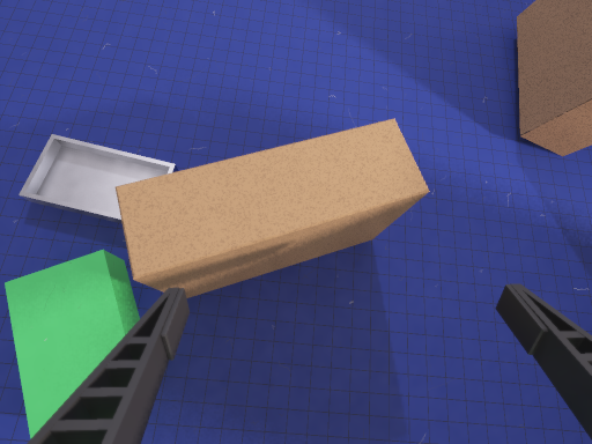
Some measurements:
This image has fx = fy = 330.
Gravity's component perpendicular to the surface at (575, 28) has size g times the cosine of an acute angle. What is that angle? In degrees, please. 76
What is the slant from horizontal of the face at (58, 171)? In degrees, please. 0
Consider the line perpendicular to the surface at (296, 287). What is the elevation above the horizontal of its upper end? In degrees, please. 90
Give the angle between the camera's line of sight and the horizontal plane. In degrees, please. 71
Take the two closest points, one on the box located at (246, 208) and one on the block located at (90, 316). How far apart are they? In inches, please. 1
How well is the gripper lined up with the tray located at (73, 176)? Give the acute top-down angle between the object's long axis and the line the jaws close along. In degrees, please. 13
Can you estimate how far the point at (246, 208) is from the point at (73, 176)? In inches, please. 6
